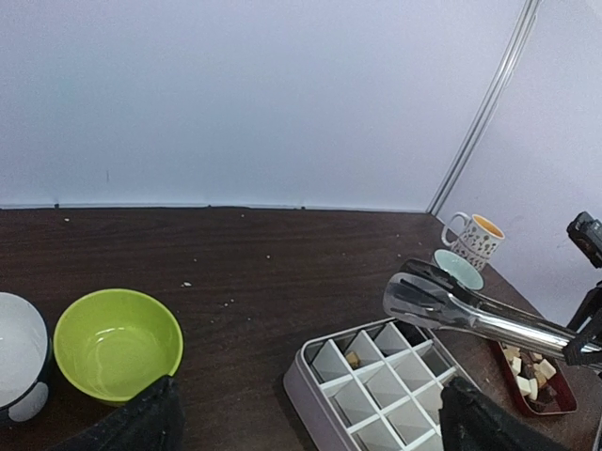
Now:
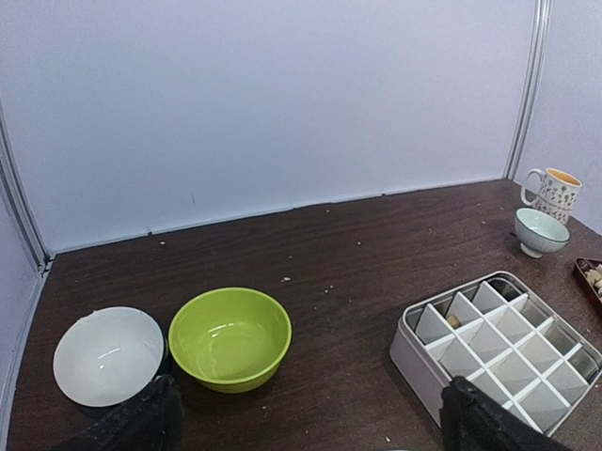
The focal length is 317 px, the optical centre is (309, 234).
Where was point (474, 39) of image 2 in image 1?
[433, 75]
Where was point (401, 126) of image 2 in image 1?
[336, 143]
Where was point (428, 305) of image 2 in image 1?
[329, 341]
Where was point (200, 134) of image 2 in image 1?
[129, 110]
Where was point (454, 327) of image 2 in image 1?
[353, 367]
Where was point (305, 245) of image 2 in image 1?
[212, 250]
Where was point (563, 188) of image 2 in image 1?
[486, 237]
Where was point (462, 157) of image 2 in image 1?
[390, 185]
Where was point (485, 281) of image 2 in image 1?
[392, 321]
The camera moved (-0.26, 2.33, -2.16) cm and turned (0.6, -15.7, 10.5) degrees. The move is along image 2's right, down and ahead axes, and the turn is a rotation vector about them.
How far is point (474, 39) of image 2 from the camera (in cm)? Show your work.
Match in image 1: (433, 75)
Lens distortion: too large to triangulate
Depth by eye ≈ 56.6 cm
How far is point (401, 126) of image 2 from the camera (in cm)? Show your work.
Match in image 1: (336, 143)
Lens distortion: too large to triangulate
Depth by eye ≈ 61.1 cm
